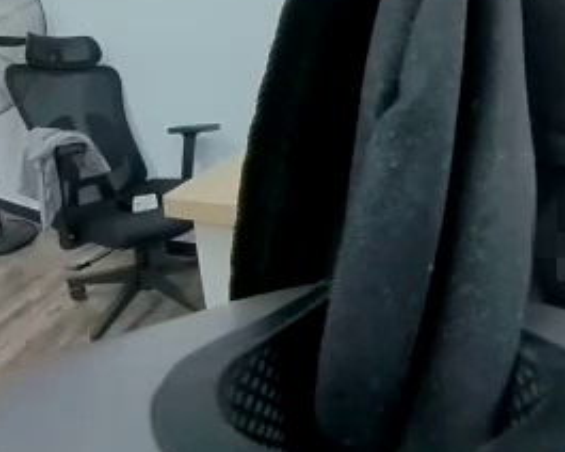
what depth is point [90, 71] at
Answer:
1.266 m
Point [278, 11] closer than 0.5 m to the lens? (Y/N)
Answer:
N
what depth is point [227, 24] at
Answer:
1.154 m
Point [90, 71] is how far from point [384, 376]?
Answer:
1.622 m
